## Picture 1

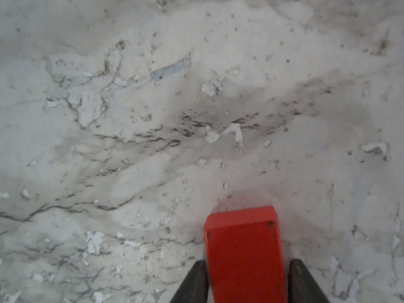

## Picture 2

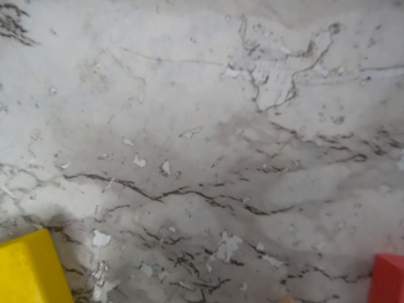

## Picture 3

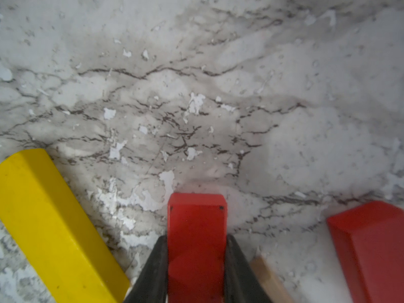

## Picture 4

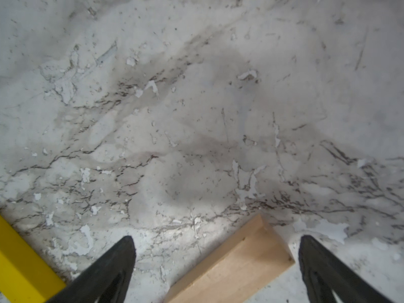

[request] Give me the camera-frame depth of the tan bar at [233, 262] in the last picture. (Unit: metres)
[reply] 0.102
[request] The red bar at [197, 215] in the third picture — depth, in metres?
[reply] 0.080
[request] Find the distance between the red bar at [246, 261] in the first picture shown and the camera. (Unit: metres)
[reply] 0.081
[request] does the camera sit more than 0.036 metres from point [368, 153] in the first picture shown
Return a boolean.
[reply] True
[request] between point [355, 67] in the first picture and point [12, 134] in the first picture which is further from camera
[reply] point [12, 134] in the first picture
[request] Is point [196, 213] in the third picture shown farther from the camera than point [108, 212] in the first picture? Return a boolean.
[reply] False
